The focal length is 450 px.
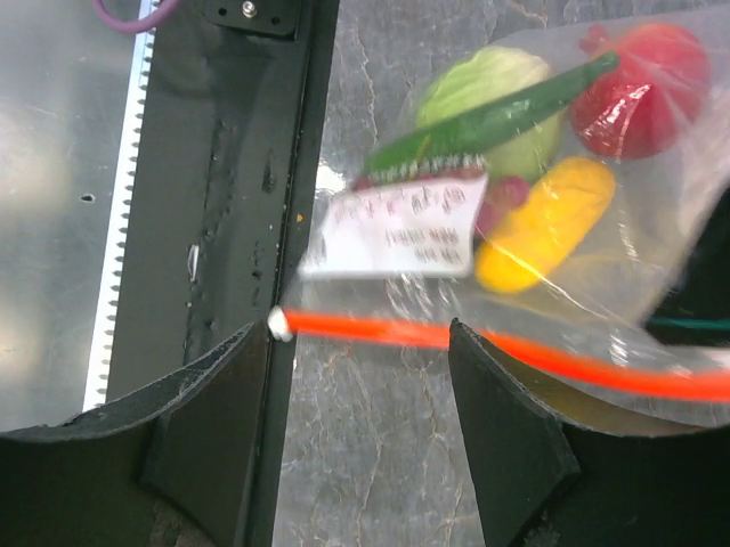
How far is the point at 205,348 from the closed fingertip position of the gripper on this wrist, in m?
0.220

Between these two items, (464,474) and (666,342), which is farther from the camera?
(464,474)

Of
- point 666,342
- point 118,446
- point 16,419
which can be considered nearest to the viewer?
point 118,446

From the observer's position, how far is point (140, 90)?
334mm

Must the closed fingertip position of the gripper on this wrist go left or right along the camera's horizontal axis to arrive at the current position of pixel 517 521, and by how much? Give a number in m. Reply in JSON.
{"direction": "right", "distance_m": 0.032}

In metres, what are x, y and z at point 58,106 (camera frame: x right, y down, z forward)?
(-0.226, -0.125, 0.328)

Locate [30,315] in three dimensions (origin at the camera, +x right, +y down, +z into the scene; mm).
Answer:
(-243, 30, 322)

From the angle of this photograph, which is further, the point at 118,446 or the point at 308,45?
the point at 308,45

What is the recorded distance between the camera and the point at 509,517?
8.9 centimetres

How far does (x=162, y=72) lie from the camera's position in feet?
1.099

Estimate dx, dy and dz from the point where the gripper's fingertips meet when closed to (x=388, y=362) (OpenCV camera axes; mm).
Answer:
(22, 48, 199)

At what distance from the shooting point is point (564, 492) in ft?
0.214

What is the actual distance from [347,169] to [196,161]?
0.114 m

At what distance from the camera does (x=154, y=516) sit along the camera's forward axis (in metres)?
0.069

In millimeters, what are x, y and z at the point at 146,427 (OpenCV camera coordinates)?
(-34, 24, 69)

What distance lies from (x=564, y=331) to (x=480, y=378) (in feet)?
0.903

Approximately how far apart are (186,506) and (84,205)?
0.316 m

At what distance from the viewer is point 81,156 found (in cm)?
32.8

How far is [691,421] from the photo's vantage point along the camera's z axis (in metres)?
0.371

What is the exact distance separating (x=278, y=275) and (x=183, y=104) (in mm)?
149

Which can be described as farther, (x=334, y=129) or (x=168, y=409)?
(x=334, y=129)

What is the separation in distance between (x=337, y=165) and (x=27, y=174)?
0.228m

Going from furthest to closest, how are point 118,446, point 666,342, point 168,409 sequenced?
1. point 666,342
2. point 168,409
3. point 118,446

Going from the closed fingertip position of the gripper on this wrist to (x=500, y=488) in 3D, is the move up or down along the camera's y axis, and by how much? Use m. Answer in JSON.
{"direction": "down", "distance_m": 0.025}

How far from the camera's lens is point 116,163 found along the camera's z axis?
0.330 meters

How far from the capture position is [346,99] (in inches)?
13.82

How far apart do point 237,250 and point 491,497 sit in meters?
0.276
